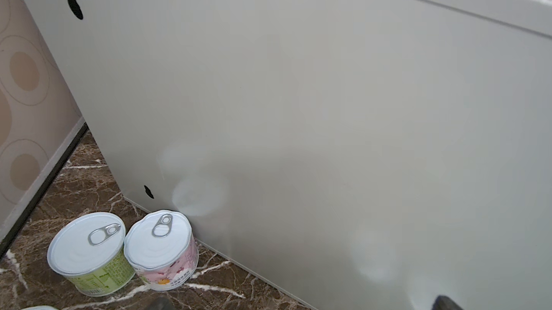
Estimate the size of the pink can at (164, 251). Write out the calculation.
Real span ≈ 9.1 cm
Edge pixels: (142, 219), (185, 280)
Apparent span = √((185 - 142)² + (280 - 219)²) = 75 px
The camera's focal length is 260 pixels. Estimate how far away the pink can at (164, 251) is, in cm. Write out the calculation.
Distance = focal length · real span / apparent span = 260 · 9.1 / 75 = 31.5 cm
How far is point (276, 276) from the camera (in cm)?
33.2
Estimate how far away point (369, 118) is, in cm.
14.5
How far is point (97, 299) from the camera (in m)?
0.32
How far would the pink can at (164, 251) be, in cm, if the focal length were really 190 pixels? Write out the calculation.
Distance = focal length · real span / apparent span = 190 · 9.1 / 75 = 23.1 cm
